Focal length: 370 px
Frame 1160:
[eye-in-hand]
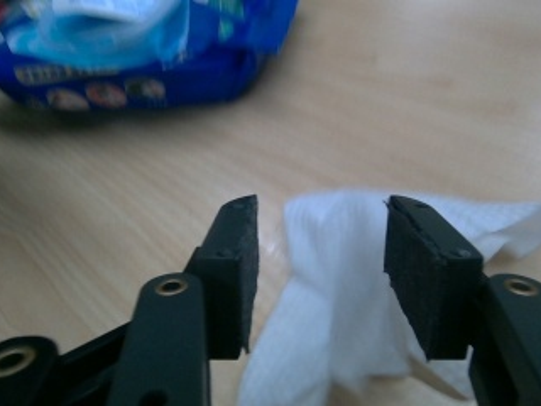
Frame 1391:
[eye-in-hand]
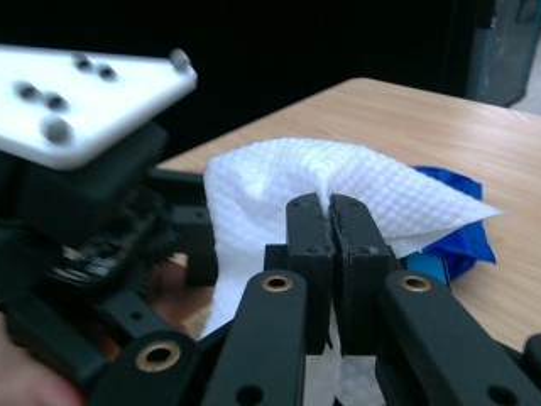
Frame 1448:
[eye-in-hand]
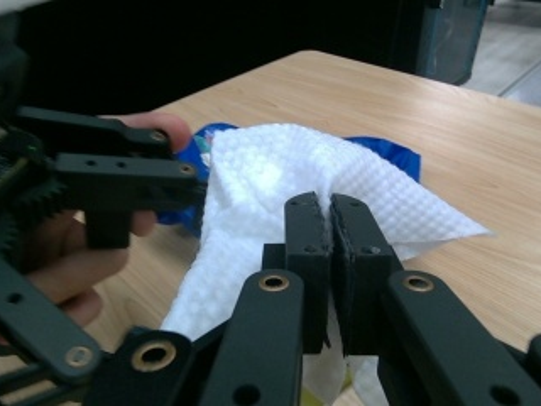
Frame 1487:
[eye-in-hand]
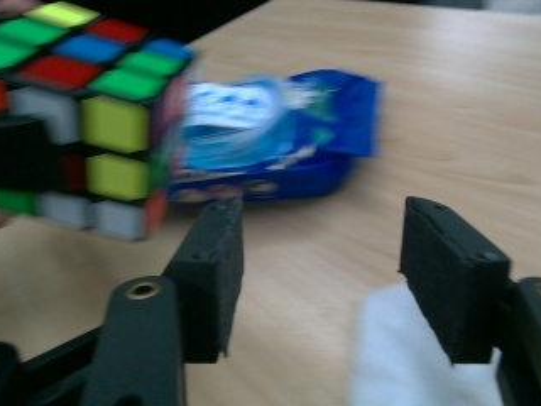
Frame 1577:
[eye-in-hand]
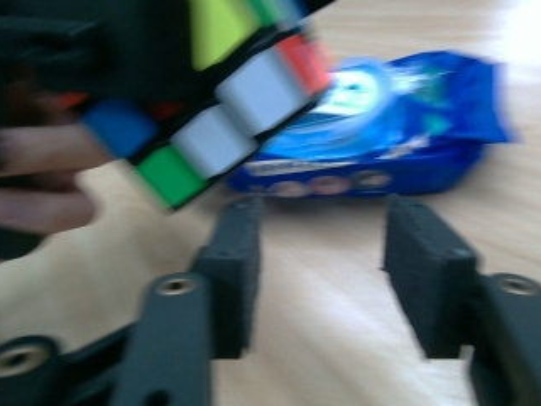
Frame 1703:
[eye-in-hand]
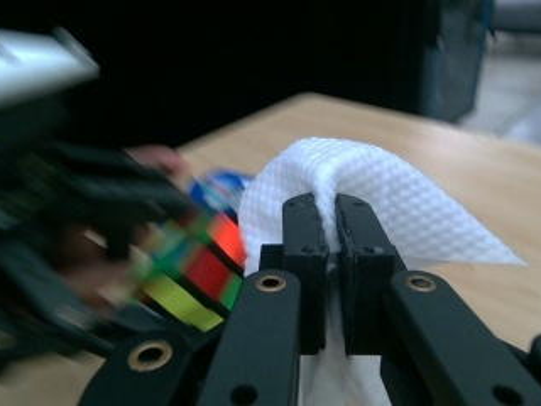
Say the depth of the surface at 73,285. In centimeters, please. 18.7 centimetres
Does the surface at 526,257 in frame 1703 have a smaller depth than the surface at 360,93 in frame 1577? No
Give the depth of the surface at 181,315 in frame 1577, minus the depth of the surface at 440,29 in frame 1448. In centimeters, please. -141.0 centimetres
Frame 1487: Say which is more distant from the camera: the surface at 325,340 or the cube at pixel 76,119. The surface at 325,340
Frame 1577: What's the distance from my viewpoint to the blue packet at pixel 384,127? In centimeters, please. 21.9 centimetres
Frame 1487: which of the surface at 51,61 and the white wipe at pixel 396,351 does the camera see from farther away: The white wipe at pixel 396,351
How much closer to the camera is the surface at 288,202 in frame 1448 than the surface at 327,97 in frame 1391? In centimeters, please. 49.5 centimetres
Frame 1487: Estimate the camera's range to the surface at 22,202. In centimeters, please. 11.7 centimetres
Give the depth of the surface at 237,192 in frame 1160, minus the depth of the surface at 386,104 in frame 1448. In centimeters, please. -26.8 centimetres
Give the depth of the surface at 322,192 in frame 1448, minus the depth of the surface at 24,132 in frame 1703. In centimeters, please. -3.4 centimetres
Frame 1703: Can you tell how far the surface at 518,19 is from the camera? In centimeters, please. 259.3 centimetres
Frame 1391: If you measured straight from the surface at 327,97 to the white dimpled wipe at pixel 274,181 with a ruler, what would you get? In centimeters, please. 51.2 centimetres
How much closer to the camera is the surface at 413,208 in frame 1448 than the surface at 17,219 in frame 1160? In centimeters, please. 8.8 centimetres
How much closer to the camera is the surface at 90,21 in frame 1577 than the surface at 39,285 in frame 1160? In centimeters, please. 10.2 centimetres
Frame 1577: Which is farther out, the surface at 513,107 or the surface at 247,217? The surface at 513,107
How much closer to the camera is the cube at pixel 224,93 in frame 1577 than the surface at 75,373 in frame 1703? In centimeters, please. 18.0 centimetres
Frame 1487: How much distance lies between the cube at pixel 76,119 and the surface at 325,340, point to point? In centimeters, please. 14.5 centimetres
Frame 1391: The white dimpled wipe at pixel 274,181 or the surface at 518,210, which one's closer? The white dimpled wipe at pixel 274,181
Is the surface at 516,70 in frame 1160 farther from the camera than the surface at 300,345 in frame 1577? Yes
